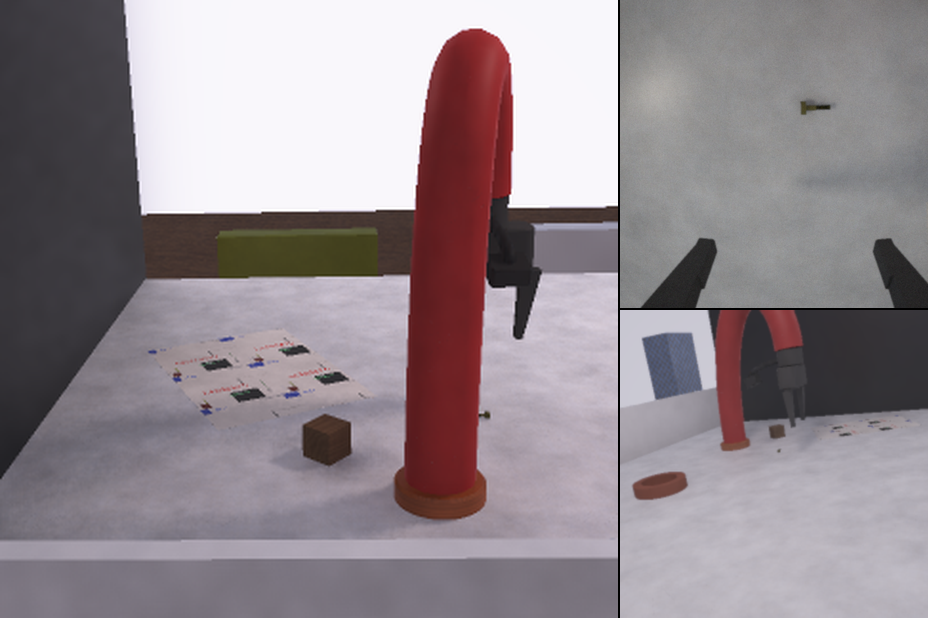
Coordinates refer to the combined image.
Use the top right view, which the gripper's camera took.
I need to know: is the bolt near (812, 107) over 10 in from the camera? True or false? False.
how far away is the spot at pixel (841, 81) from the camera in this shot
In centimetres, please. I'd estimate 16.7 cm.
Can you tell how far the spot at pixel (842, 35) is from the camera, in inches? Somewhere near 6.1 in.
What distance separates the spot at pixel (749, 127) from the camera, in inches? That's 7.4 in.
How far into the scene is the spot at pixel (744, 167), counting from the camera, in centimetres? Its depth is about 20.0 cm.
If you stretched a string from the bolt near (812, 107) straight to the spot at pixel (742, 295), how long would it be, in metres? They're about 0.232 m apart.
